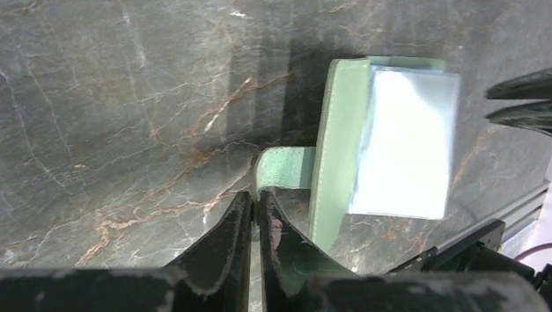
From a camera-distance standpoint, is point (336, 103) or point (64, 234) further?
point (336, 103)

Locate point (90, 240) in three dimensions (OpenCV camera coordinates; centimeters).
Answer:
(-7.5, 3.4, 14.9)

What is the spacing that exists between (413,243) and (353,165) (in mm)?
169

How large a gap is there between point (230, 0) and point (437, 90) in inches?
5.70

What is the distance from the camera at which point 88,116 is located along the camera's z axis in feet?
0.440

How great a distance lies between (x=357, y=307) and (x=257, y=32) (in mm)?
156

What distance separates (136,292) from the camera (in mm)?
32

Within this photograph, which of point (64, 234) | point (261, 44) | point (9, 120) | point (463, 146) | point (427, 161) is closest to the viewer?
point (9, 120)

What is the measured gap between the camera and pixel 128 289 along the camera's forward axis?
0.032 metres

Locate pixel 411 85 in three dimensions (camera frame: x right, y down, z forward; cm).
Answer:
(8.1, -4.2, 23.2)

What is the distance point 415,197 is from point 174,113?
0.166 m

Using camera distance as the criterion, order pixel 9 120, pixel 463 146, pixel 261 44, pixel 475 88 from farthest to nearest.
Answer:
pixel 463 146
pixel 475 88
pixel 261 44
pixel 9 120

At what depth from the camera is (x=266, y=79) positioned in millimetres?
183

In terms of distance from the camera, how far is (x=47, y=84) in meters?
0.122

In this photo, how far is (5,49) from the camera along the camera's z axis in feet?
0.368

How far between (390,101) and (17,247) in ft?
0.655

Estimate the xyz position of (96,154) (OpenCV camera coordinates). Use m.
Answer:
(-0.068, -0.001, 0.140)

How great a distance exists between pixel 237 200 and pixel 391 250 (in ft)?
0.781

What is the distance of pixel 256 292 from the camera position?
0.276 ft

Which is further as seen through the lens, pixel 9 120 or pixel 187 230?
pixel 187 230

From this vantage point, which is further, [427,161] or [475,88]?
[475,88]

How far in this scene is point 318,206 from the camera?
201 millimetres

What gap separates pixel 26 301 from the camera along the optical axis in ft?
0.102
